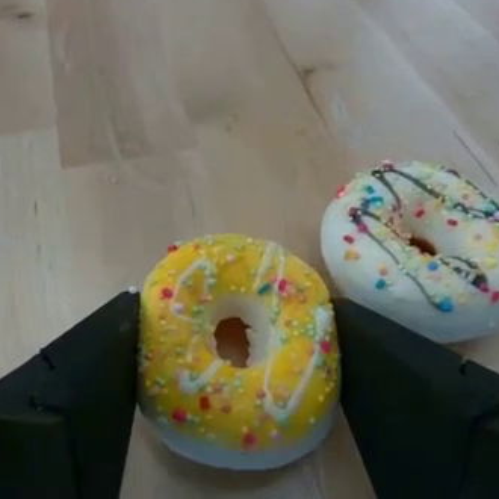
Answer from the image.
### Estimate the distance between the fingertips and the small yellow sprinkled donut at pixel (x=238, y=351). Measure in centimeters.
about 0.9 centimetres

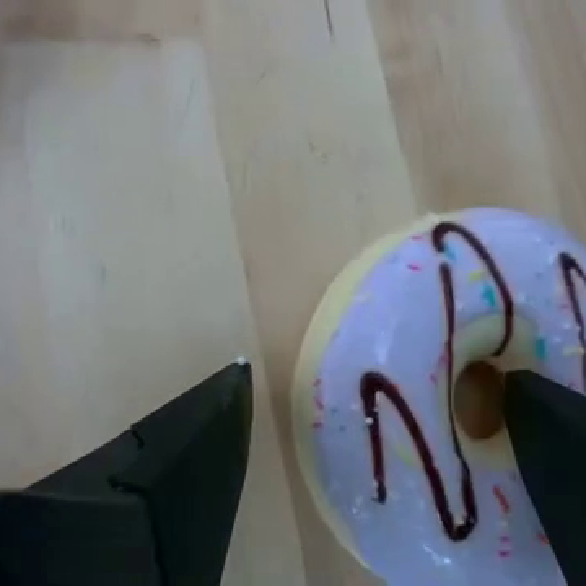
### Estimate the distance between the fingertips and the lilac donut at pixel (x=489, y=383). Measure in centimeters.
about 2.1 centimetres

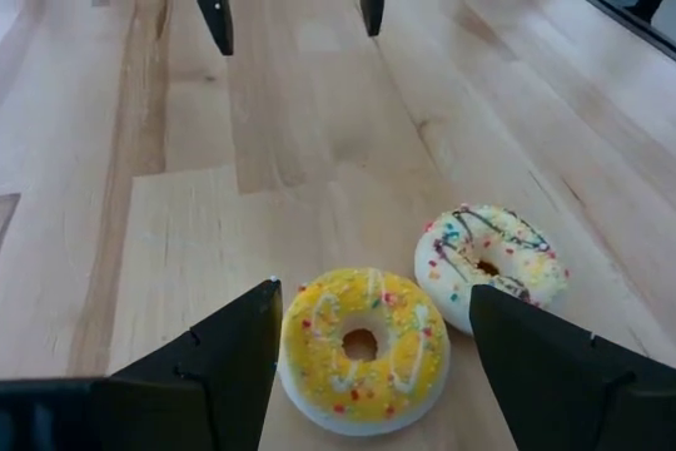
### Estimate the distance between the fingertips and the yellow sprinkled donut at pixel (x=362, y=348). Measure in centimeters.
about 1.8 centimetres

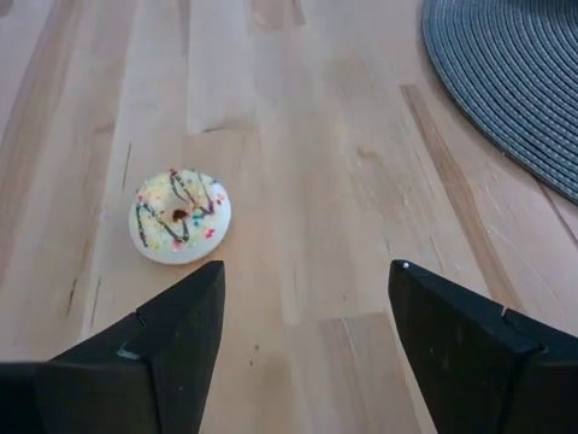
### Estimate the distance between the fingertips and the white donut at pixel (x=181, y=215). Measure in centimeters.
about 9.2 centimetres

